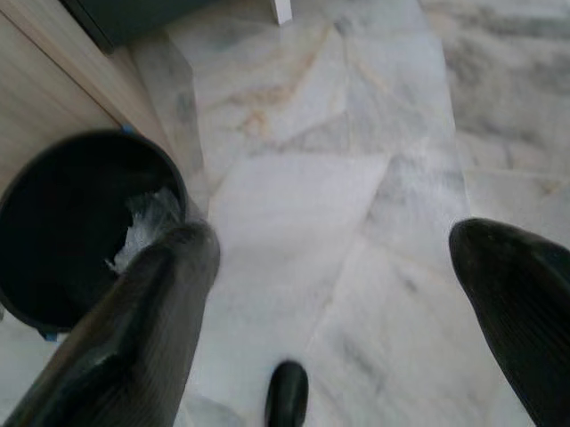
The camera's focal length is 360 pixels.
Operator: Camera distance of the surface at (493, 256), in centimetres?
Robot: 7.9
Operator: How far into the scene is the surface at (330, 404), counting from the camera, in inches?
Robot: 25.8
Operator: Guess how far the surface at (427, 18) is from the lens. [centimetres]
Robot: 88.0
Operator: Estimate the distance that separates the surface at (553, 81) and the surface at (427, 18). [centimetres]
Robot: 32.0
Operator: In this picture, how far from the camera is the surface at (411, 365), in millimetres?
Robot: 659
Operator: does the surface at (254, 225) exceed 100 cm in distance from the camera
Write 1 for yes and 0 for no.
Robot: 0
